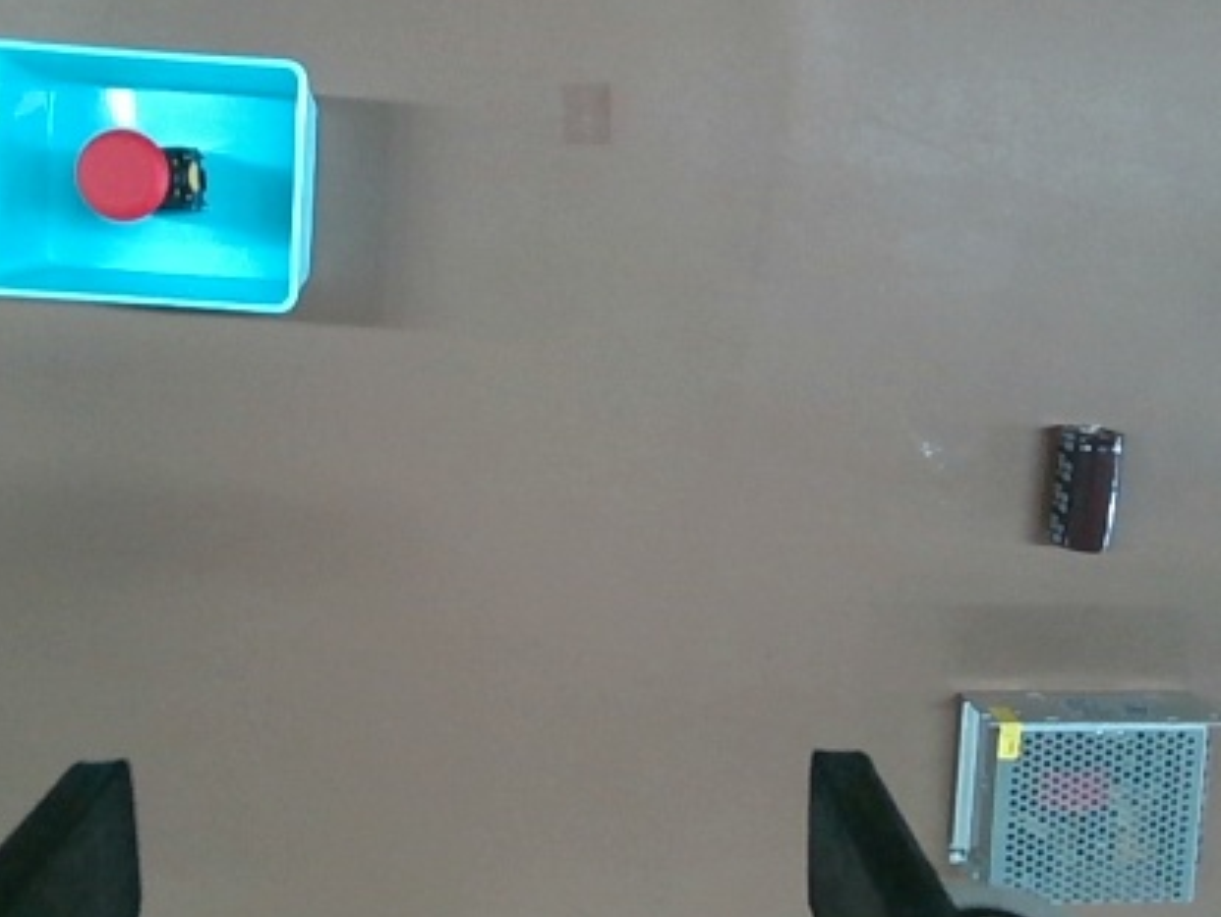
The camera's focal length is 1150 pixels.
I'd like to know the width of the red button at x=119, y=163. In cm, please.
3.8cm
